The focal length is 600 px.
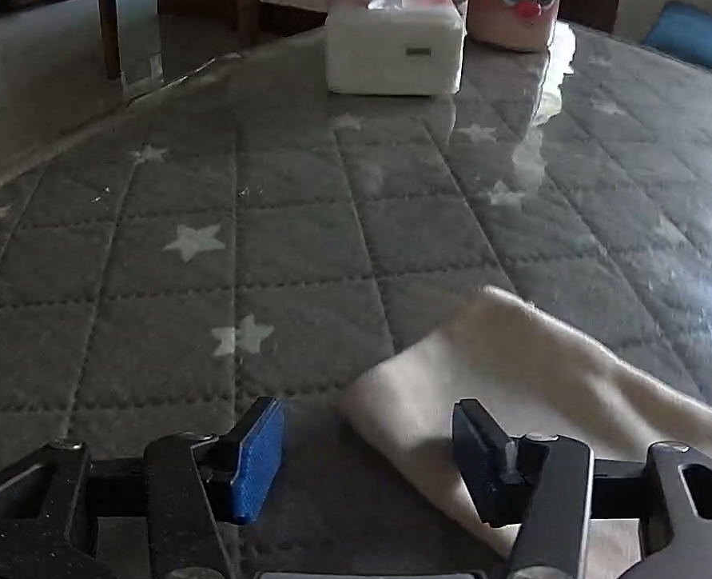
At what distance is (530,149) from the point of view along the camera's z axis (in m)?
0.320

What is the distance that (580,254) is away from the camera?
0.810 ft

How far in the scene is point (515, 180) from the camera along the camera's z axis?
292mm

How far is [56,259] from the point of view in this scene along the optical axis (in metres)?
0.227

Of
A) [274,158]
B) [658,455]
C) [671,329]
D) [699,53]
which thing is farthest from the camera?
[699,53]

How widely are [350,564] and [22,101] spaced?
2.386m

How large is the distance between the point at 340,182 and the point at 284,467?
0.154 metres

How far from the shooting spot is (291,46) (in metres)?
0.426

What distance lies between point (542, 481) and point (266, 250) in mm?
170

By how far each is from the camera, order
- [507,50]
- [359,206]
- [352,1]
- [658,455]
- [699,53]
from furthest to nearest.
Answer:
1. [699,53]
2. [507,50]
3. [352,1]
4. [359,206]
5. [658,455]

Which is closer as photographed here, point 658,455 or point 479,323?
point 658,455

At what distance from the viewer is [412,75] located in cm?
35.1

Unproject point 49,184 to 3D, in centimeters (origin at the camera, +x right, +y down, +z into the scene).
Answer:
(-15.7, -5.2, 27.1)

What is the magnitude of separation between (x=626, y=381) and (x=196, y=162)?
223 millimetres

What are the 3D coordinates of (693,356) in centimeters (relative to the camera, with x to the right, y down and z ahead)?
(12.9, 2.7, 20.1)

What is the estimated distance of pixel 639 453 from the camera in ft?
0.526

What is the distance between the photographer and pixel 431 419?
16.9cm

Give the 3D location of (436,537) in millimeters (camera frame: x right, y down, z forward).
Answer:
(21, 66, 148)

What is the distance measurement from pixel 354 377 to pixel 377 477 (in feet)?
0.123

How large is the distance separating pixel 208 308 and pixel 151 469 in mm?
125

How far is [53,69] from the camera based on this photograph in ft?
7.352

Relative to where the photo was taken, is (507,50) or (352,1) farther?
(507,50)

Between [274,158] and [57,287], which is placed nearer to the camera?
[57,287]
